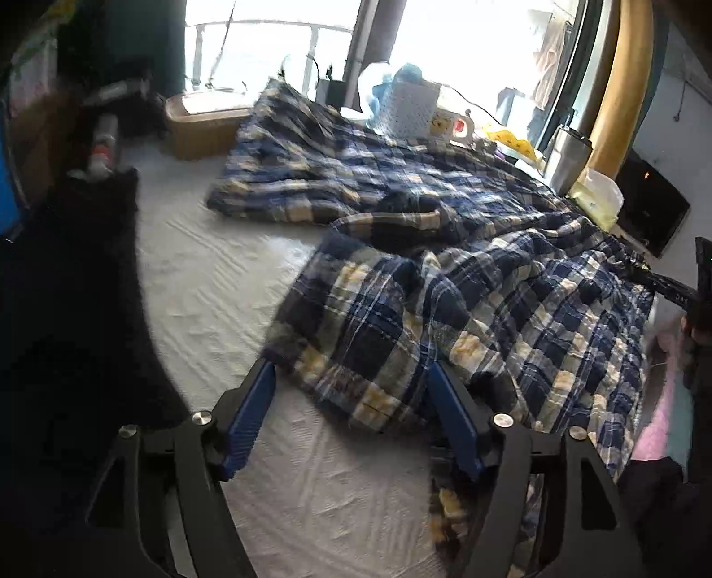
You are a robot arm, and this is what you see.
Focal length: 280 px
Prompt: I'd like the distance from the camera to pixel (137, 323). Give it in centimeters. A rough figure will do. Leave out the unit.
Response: 10

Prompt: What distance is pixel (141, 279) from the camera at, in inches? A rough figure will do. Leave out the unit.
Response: 5

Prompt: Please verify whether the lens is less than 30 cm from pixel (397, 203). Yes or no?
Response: Yes.

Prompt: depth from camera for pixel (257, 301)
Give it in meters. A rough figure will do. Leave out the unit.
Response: 0.15

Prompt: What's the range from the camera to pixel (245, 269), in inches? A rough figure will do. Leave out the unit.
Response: 6

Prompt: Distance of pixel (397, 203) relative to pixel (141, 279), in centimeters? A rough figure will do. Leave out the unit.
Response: 18

